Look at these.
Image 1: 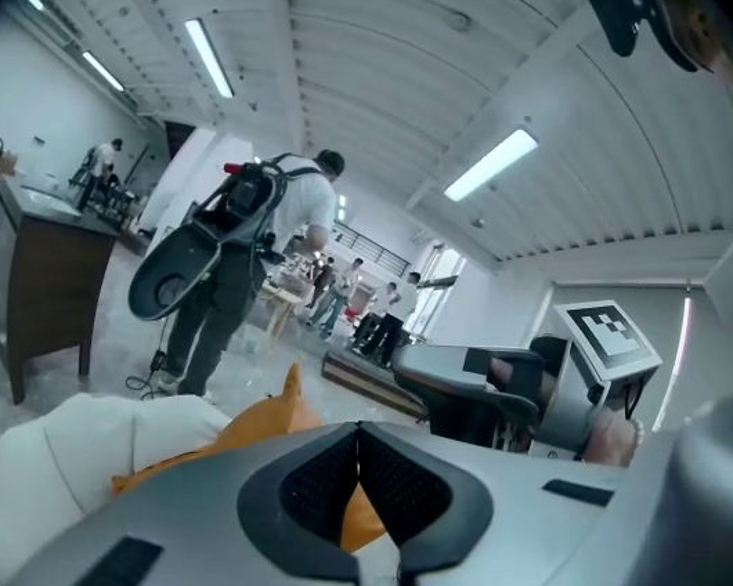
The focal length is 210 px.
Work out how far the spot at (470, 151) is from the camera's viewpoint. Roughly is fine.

Approximately 6ft.

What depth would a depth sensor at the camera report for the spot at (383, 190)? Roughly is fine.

Looks like 10ft.

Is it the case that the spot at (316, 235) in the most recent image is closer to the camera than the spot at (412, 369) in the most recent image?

no

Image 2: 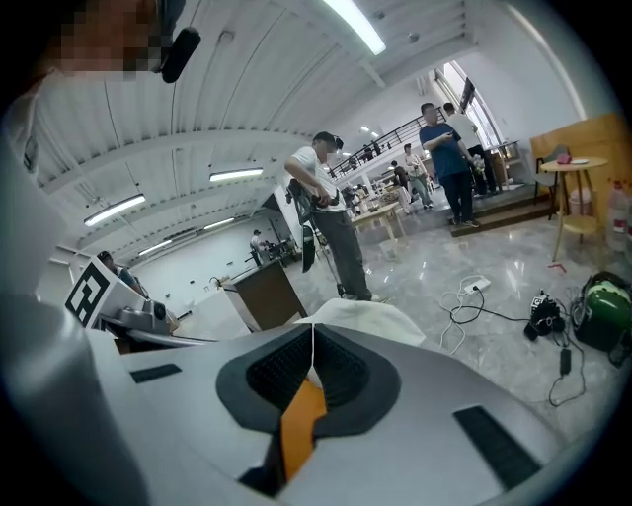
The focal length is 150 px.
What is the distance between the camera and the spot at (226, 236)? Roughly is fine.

Estimated at 15ft.

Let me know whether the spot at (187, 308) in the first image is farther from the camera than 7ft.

no

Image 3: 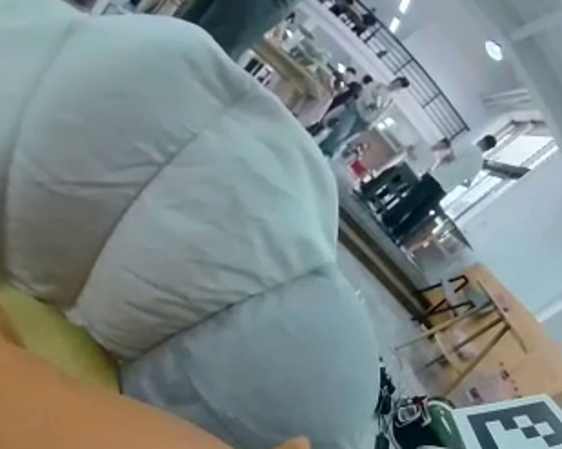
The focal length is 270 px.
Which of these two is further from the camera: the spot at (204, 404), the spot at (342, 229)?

The spot at (342, 229) lies farther out.

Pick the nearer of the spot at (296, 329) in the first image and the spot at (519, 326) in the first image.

It's the spot at (519, 326) in the first image.

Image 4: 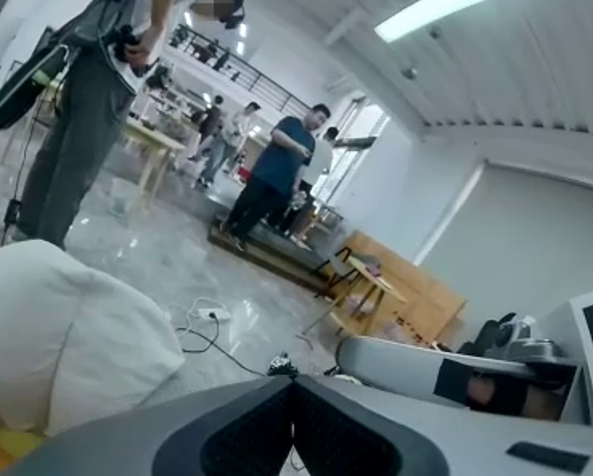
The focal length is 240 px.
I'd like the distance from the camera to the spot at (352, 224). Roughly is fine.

Maybe 13ft.

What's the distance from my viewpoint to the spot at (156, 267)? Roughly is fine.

I'd say 5ft.

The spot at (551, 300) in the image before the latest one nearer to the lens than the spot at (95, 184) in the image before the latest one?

no

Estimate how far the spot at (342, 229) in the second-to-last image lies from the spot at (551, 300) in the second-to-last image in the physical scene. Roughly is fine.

Somewhere around 7ft.

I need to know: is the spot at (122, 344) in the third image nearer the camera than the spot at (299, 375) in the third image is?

no

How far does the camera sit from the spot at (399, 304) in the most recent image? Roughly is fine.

It's about 7ft away.

